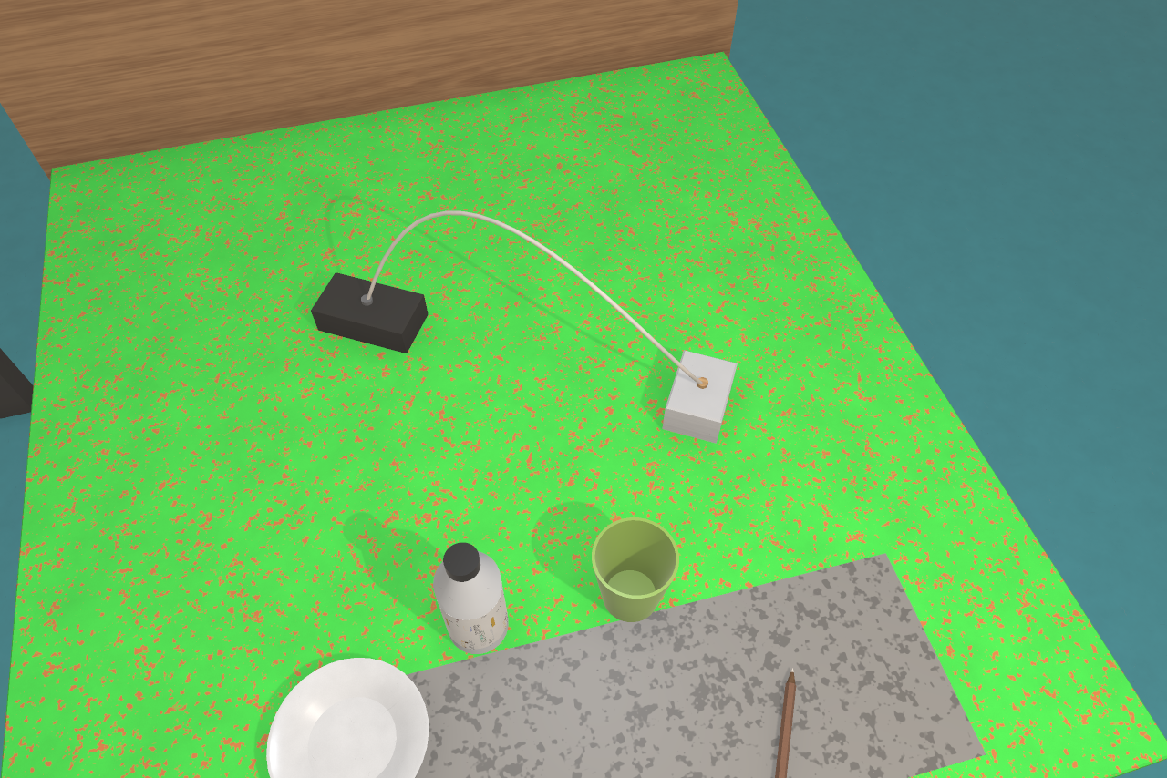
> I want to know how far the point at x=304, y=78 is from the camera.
122.9 cm
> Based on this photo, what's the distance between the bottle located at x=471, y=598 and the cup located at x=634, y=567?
19.7 cm
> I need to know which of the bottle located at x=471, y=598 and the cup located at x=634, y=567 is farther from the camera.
the cup
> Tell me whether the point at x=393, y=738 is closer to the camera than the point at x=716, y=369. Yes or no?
yes
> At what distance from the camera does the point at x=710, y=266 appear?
112.8 cm
